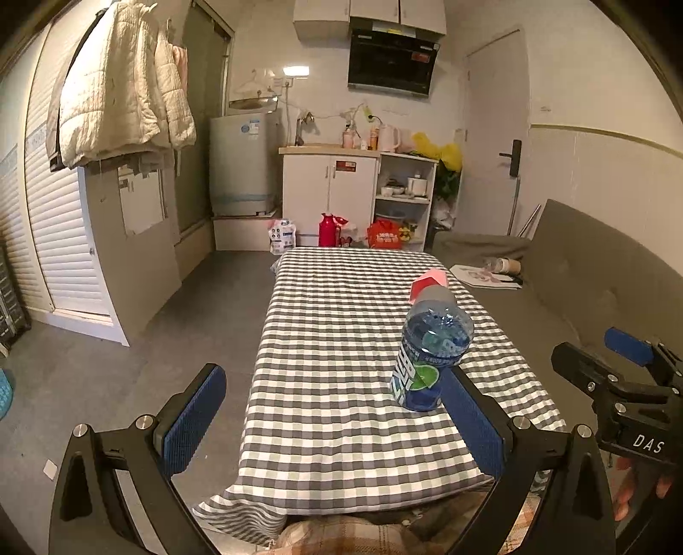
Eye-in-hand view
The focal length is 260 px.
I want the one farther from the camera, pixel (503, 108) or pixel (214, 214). Pixel (214, 214)
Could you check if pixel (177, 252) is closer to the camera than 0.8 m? No
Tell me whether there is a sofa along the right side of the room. Yes, a sofa runs along the right side of the room.
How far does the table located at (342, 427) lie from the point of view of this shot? 0.24 m
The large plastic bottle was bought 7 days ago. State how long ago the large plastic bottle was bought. 7 days ago
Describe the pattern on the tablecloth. The tablecloth has a black-and-white checked gingham pattern.
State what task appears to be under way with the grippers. A gripper seems to be grasping or moving a large plastic bottle on the table.
